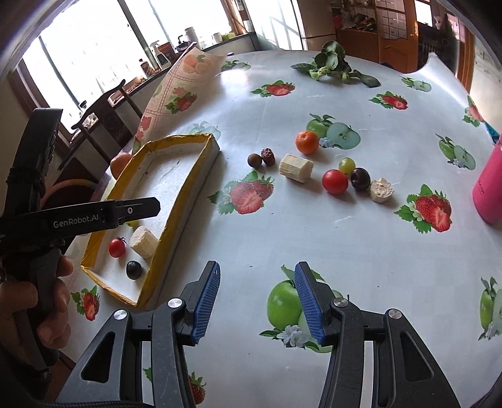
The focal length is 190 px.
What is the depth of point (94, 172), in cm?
95.7
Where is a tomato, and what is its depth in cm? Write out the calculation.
Position in the image: (335, 183)
Edges: (325, 172), (344, 191)
Apparent span = √((344 − 325)² + (191 − 172)²) = 27 px
Actual span ≈ 3.1 cm
Distance from the camera = focal length × actual span ÷ apparent span = 190 × 3.1 ÷ 27 = 21.8 cm
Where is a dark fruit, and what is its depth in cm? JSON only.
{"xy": [360, 177], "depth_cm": 20.4}
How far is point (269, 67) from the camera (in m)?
0.392
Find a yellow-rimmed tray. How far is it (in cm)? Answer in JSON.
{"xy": [169, 169], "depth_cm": 34.4}
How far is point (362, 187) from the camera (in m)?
0.205
